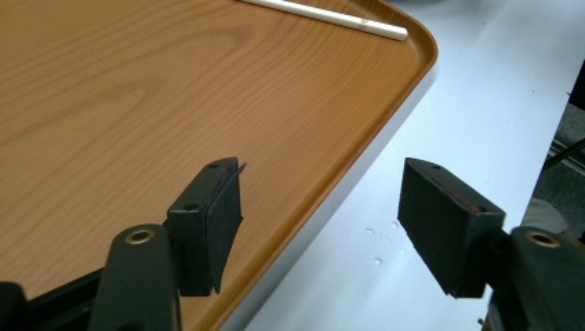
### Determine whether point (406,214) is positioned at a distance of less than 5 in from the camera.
yes

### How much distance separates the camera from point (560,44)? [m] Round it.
0.26

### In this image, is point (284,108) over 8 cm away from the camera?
yes

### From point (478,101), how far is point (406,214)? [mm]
161

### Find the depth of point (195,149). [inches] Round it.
6

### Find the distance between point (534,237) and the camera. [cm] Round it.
7

